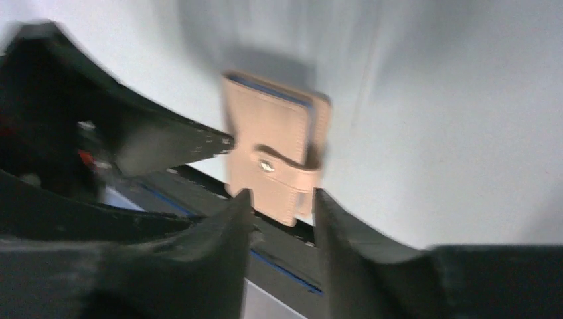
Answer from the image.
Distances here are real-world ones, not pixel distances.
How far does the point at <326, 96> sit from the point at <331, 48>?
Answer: 28 millimeters
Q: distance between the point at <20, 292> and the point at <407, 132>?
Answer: 159 millimeters
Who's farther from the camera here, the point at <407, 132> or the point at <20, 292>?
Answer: the point at <407, 132>
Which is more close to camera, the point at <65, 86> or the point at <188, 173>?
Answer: the point at <65, 86>
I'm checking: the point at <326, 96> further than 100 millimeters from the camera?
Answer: yes
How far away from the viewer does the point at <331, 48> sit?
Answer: 154 millimeters
